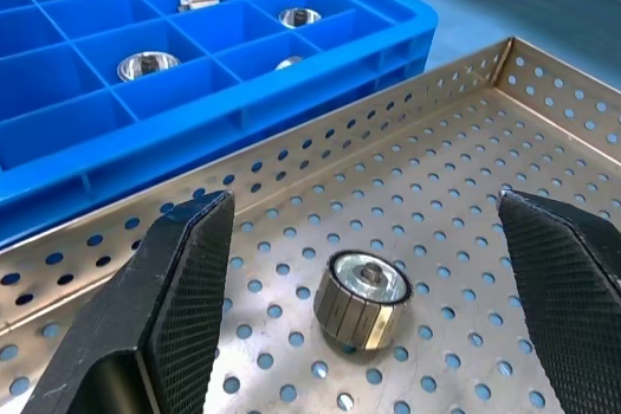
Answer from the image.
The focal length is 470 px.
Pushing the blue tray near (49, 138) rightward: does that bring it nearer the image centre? yes
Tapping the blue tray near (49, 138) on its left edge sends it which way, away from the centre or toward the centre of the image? toward the centre
